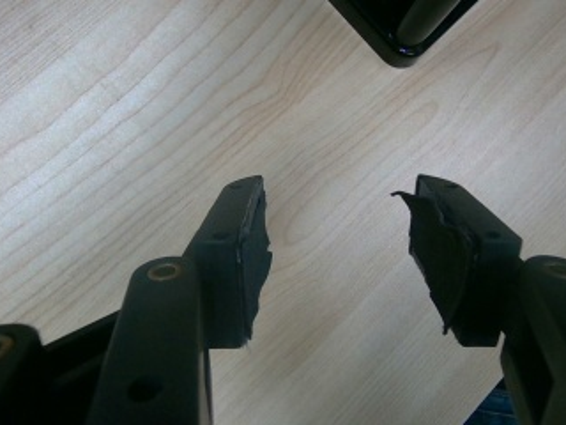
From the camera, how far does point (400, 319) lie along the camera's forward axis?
0.611ft

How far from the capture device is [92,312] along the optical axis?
0.576 feet

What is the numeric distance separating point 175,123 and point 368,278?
11.7cm

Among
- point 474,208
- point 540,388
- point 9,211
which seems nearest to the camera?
point 540,388

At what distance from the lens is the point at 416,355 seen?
7.34 inches

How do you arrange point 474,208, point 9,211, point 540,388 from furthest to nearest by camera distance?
point 9,211 > point 474,208 > point 540,388

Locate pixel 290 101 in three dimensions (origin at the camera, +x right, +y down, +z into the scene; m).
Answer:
(0.004, -0.053, 0.184)

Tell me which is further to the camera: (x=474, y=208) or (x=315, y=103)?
(x=315, y=103)

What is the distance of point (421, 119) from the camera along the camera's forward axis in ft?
0.620

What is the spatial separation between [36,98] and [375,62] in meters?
0.157

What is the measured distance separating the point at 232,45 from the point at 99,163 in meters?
0.082

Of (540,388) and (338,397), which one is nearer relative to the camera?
(540,388)

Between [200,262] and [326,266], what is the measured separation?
0.365ft

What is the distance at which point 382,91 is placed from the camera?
0.616 feet

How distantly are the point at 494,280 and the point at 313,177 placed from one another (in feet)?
0.381

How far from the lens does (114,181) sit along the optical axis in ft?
0.582

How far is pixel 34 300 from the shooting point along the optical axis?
174mm

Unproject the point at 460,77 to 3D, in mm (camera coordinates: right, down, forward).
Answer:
(92, -70, 191)

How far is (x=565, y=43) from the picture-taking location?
0.197 metres

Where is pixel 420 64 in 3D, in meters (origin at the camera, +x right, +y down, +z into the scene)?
(0.070, -0.075, 0.190)

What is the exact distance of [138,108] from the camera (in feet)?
0.586

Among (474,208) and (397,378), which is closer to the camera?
(474,208)
